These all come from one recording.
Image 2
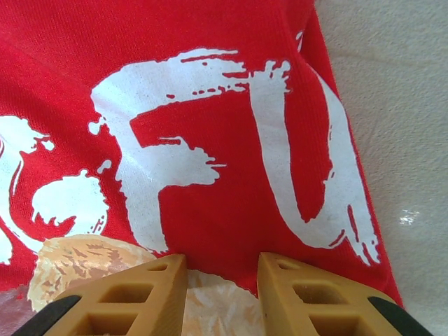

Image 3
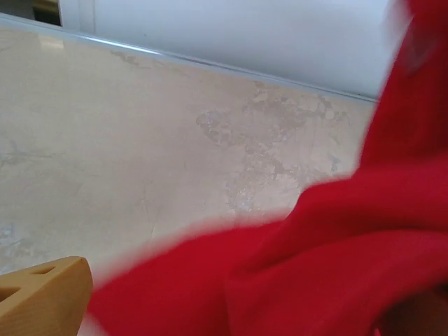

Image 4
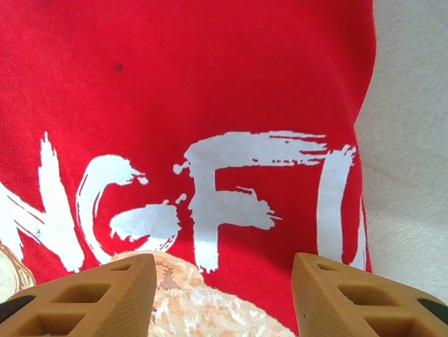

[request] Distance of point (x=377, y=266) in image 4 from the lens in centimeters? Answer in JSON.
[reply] {"estimate_cm": 12.0}
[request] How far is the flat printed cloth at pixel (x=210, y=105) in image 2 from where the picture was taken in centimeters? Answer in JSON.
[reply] {"estimate_cm": 7.0}
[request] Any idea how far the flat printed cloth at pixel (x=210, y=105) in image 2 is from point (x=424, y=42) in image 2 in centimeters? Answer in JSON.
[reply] {"estimate_cm": 5.1}
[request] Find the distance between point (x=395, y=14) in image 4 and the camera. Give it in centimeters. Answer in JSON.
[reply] {"estimate_cm": 9.4}
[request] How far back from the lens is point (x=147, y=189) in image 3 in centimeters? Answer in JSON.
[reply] {"estimate_cm": 37.8}
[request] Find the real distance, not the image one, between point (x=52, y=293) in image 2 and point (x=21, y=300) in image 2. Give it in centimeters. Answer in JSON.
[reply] {"estimate_cm": 1.9}
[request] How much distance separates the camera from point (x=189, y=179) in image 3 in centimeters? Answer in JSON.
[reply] {"estimate_cm": 41.0}
